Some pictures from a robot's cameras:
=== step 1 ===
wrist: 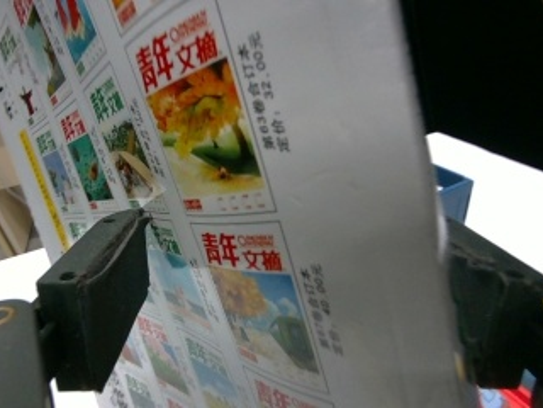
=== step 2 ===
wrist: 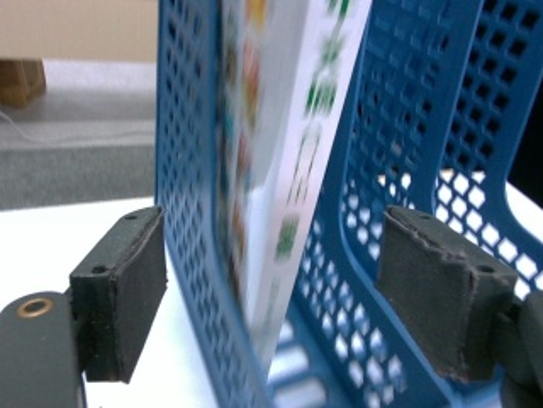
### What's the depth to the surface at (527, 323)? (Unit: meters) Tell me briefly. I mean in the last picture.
About 0.065 m from the camera.

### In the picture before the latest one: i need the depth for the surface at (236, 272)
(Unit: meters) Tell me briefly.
Maybe 0.102 m.

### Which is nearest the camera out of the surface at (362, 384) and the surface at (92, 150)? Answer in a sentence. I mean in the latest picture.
The surface at (362, 384) is in front.

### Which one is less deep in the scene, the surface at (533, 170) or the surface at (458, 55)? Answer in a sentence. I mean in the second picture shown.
The surface at (458, 55) is closest.

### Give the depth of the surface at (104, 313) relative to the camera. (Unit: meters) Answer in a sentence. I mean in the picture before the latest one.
It's 0.073 m away.

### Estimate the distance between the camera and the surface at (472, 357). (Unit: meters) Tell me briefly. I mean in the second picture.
Approximately 0.075 m.

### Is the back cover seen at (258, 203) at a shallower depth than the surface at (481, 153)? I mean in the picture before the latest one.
yes

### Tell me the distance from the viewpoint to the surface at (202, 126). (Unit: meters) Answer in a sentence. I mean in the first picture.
The camera is 0.092 m from the surface at (202, 126).

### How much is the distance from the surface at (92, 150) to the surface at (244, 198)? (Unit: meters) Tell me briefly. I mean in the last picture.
Around 1.474 m.

